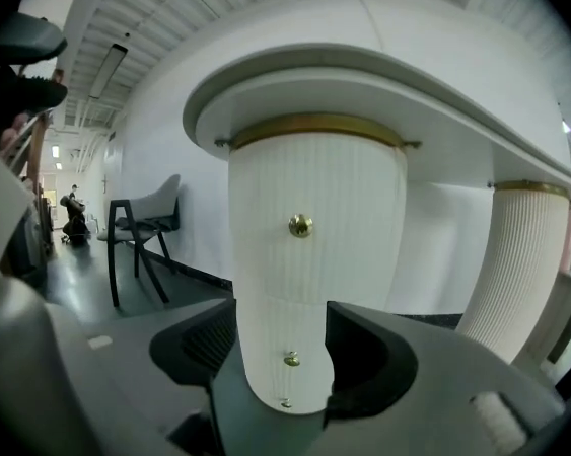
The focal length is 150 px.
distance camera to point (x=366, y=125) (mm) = 154
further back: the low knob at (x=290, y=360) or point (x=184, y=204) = point (x=184, y=204)
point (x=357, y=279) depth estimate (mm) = 183
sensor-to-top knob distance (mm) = 165
